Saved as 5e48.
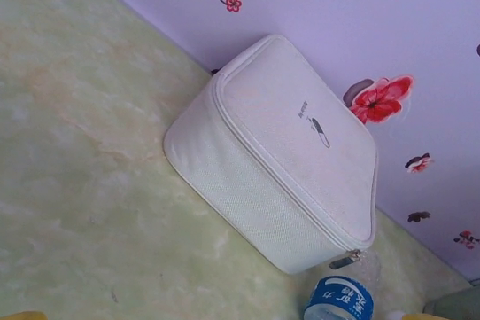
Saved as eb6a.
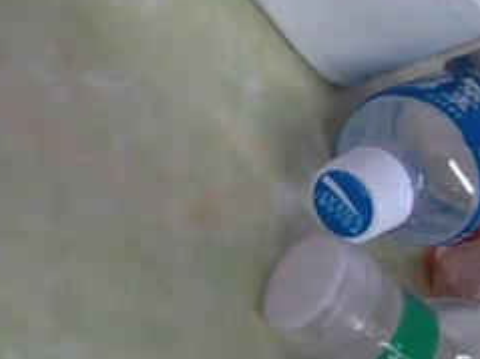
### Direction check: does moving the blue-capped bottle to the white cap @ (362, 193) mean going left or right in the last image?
Left.

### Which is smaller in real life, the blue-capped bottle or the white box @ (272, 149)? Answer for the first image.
The blue-capped bottle.

